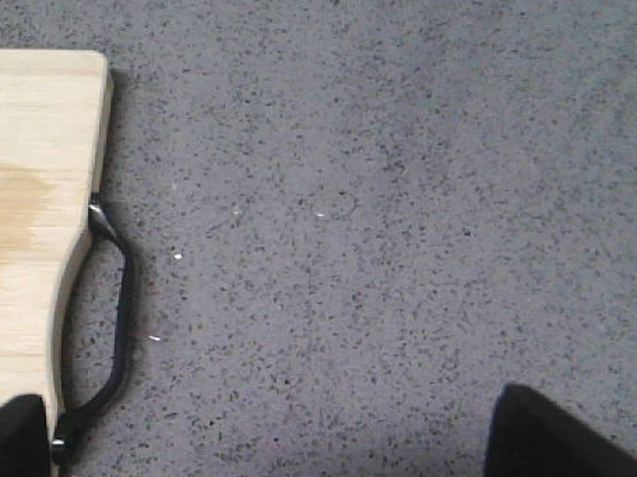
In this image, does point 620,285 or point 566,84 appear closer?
point 620,285

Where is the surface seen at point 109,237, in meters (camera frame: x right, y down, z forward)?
(-0.089, 0.000, 0.289)

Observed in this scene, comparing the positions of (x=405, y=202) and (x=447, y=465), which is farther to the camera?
(x=405, y=202)

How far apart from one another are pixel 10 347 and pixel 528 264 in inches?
8.61

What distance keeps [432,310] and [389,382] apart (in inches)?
1.52

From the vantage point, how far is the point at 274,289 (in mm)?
292

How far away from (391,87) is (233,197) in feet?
0.349

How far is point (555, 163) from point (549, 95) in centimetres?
4.4

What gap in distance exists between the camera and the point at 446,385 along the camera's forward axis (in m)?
0.277

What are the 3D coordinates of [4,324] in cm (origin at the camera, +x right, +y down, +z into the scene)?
(-12.0, 3.3, 25.5)

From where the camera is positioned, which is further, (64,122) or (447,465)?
(64,122)

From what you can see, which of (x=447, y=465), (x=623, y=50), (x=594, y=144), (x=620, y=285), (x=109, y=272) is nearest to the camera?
(x=447, y=465)

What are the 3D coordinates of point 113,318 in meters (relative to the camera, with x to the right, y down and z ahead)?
(-0.085, 0.033, 0.278)

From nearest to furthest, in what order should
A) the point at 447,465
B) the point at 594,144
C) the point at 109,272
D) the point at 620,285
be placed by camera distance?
the point at 447,465 → the point at 109,272 → the point at 620,285 → the point at 594,144

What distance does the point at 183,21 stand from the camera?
0.372 meters

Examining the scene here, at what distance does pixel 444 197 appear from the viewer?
1.067 ft

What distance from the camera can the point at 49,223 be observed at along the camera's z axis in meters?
0.280

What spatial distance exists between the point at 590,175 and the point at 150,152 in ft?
0.693

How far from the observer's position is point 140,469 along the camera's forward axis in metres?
0.249

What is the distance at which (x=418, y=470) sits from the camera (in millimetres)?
259

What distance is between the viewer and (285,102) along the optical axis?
0.348 meters

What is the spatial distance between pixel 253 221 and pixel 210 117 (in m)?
0.064

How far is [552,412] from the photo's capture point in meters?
0.105
